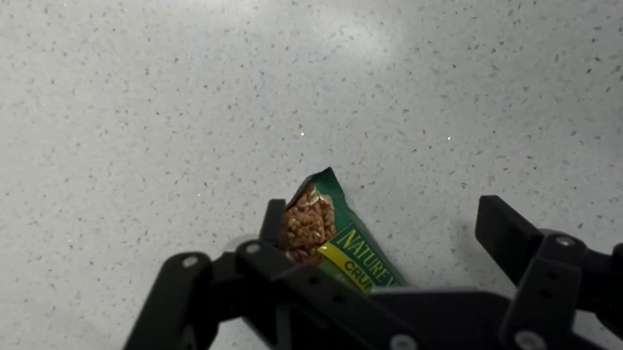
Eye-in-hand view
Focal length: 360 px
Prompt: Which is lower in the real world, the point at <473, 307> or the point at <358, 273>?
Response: point at <358, 273>

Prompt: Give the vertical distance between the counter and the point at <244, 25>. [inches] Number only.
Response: 0.0

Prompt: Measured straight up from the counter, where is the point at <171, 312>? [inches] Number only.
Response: 5.2

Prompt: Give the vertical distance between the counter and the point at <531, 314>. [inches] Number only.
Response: 5.2

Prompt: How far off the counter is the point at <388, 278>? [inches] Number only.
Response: 0.7

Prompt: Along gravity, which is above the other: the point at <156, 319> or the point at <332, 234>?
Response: point at <156, 319>

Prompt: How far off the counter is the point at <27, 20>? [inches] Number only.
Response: 0.0

